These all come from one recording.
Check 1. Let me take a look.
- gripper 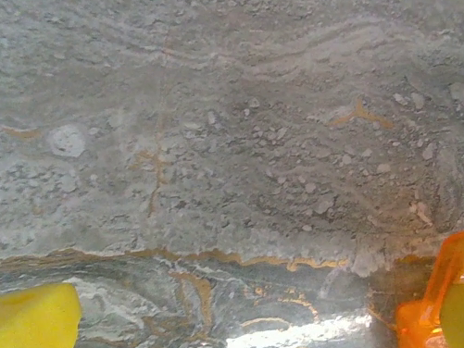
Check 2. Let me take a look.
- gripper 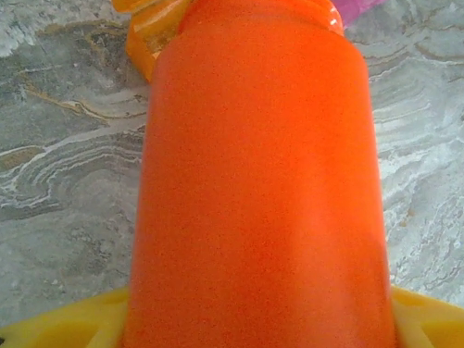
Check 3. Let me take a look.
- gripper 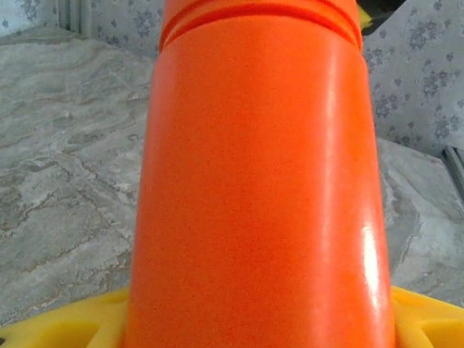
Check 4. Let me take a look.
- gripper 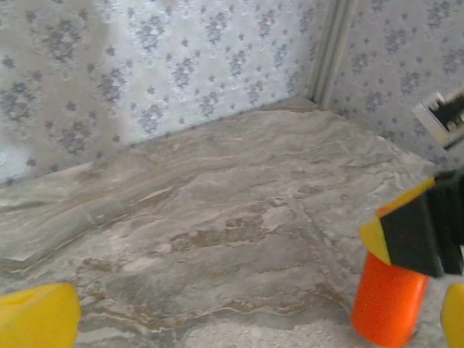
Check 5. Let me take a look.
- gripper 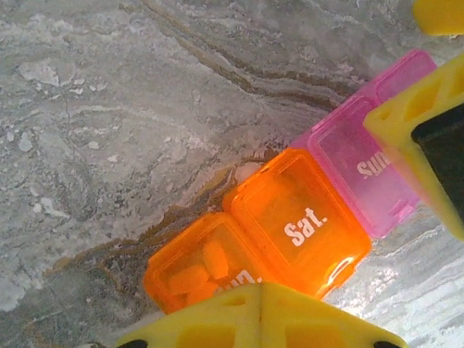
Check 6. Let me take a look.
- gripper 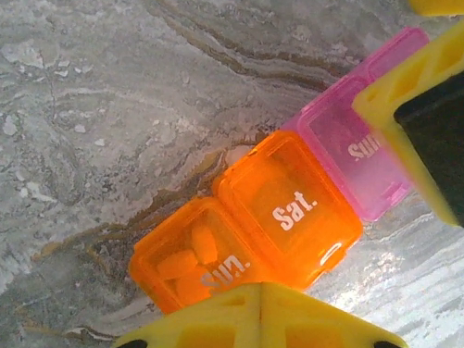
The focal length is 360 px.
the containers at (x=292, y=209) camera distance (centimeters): 9.9
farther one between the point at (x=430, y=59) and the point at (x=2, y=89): point at (x=2, y=89)
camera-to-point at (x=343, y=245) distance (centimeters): 10.2
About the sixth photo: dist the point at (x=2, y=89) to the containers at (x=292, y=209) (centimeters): 8.9
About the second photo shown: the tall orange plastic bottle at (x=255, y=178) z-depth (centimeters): 5.9
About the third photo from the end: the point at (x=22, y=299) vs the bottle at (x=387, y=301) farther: bottle at (x=387, y=301)
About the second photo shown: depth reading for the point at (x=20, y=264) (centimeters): 11.4
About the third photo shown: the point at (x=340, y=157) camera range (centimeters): 6.4
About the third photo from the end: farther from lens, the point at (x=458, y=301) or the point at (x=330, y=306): point at (x=330, y=306)
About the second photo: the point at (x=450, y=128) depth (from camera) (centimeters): 18.9
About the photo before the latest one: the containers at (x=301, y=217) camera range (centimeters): 10.1
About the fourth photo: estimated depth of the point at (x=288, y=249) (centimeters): 42.4
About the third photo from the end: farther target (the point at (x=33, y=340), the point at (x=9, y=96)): point at (x=9, y=96)
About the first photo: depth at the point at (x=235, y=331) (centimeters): 12.3
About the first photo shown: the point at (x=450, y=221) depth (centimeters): 11.7
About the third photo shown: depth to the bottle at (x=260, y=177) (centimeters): 5.9
